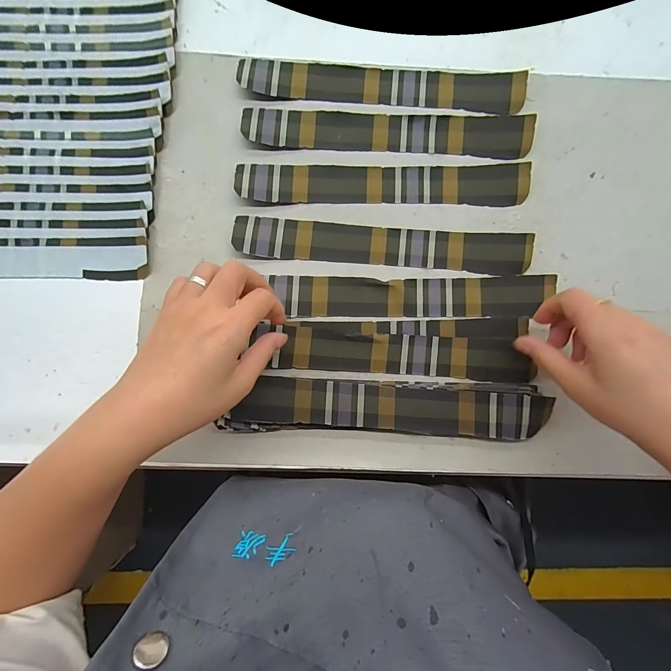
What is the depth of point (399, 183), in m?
0.292
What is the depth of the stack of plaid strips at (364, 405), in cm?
27.4
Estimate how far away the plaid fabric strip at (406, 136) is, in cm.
29.7
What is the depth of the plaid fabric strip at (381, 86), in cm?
30.1
